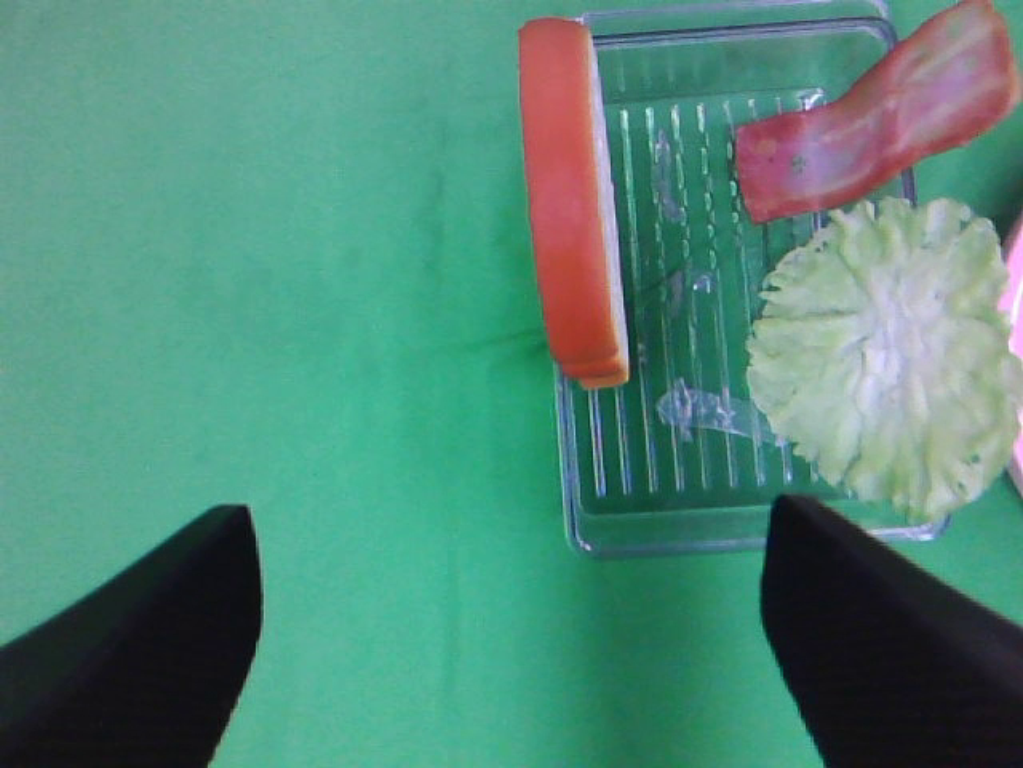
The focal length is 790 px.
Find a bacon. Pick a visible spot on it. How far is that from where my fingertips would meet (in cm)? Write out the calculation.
Where the fingertips would meet: pixel (507, 556), depth ≈ 12.1 cm
Bacon: pixel (943, 87), depth ≈ 26.6 cm
Ahead = object depth − fingertip depth = 26.6 − 12.1 = 14.5 cm
Right of the fingertips ≈ 14.5 cm
Down from the fingertips ≈ -11.9 cm
Straight-line distance = √(ahead² + right² + down²) = √(14.5² + 14.5² + (-11.9)²) = 23.7 cm
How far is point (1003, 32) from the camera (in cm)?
24.8
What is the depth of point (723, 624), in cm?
32.4
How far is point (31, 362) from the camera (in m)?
0.332
